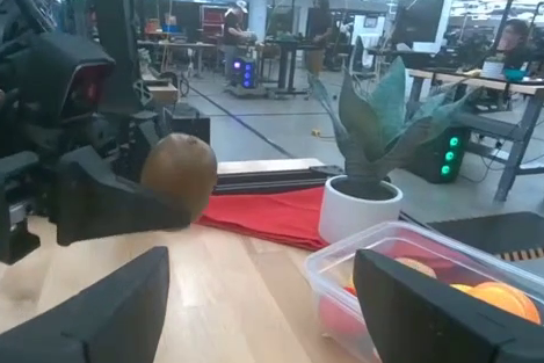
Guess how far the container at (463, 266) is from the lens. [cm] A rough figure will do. 38 centimetres
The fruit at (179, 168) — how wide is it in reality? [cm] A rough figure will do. 5 centimetres
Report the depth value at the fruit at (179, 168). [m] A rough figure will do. 0.23 metres
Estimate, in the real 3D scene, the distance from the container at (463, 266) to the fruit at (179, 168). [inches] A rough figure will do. 12 inches
